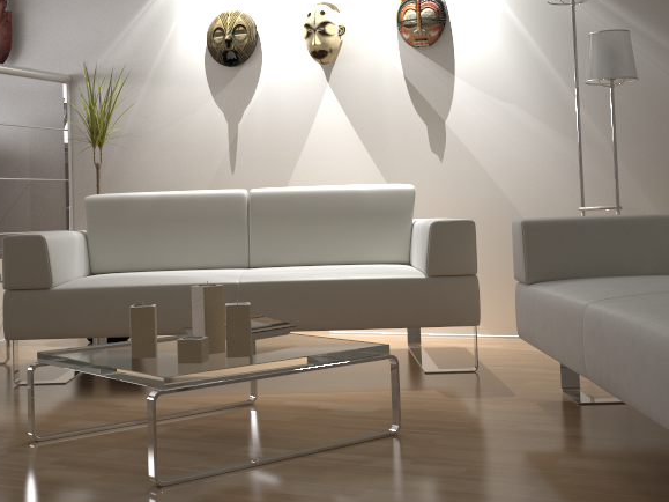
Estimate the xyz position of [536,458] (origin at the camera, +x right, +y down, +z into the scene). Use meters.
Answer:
(0.49, 0.50, 2.56)

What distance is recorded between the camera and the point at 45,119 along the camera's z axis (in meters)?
6.01

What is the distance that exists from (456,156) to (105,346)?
97.4 inches

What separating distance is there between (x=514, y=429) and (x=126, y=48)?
371 centimetres

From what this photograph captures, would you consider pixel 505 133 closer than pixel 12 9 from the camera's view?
Yes

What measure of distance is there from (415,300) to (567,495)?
1.57 meters

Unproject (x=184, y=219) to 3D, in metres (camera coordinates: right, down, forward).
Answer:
(-0.65, -0.14, 4.37)

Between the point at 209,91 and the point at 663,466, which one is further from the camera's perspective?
the point at 209,91

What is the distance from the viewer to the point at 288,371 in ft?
8.59

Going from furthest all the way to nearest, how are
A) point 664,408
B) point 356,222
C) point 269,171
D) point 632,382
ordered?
1. point 269,171
2. point 356,222
3. point 632,382
4. point 664,408

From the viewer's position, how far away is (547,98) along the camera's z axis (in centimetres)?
478

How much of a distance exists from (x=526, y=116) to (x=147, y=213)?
1.84 metres

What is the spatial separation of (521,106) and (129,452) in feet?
9.26

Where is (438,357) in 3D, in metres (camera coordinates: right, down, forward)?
(0.43, 0.44, 4.31)

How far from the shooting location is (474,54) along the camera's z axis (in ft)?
16.1

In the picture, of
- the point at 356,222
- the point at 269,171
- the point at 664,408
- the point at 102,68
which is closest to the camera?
the point at 664,408

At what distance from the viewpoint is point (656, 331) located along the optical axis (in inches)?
79.1

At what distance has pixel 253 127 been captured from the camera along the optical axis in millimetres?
5422

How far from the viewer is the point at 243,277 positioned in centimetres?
384

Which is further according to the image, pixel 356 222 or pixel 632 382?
pixel 356 222

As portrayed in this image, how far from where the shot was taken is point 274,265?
4355 millimetres

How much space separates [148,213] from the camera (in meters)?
4.38

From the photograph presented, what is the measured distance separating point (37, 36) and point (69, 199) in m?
1.03
